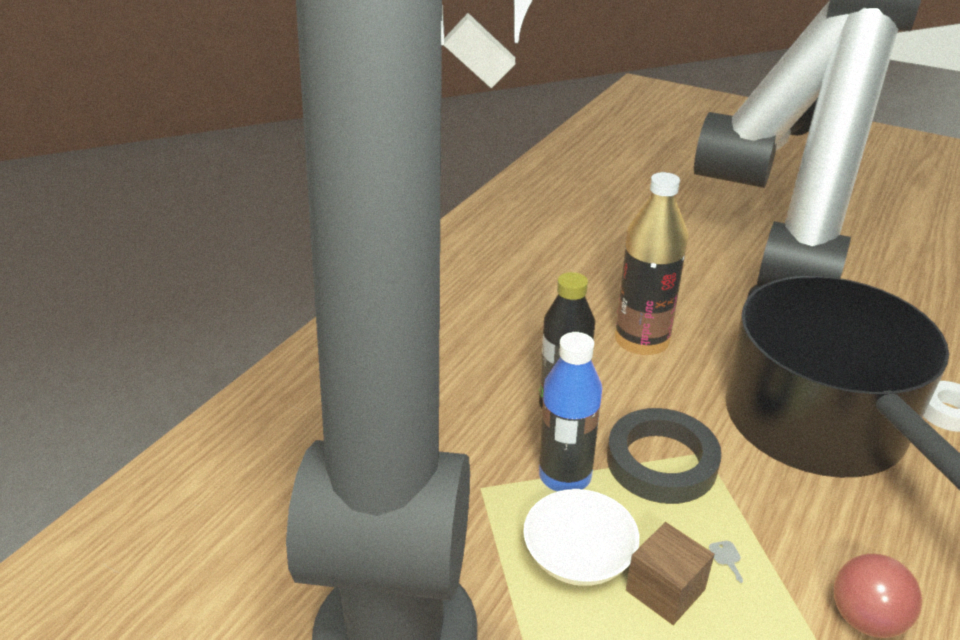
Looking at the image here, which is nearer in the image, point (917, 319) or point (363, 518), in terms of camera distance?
point (363, 518)

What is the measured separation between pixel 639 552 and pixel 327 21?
0.500 meters

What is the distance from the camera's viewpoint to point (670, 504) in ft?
2.692

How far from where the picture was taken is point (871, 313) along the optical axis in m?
0.934

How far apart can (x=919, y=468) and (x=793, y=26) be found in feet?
14.044

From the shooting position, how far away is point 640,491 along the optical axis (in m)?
0.823

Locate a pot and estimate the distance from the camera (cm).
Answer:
(841, 354), 98.0 cm

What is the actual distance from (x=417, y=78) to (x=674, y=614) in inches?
19.58

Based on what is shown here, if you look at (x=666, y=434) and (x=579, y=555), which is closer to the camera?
(x=579, y=555)

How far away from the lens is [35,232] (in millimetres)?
3013

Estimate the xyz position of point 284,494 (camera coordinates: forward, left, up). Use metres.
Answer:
(0.830, 0.193, -0.172)

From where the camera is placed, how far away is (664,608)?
71.1 centimetres

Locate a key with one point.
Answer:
(727, 557)

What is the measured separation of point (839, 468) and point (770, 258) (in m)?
0.262

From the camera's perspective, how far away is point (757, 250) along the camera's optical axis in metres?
1.202

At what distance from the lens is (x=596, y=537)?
78.3 centimetres

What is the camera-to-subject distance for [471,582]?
748 mm

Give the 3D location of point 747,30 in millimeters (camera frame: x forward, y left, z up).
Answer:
(4467, -1423, 1540)

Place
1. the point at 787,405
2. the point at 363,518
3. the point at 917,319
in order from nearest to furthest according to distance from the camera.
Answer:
the point at 363,518 < the point at 787,405 < the point at 917,319
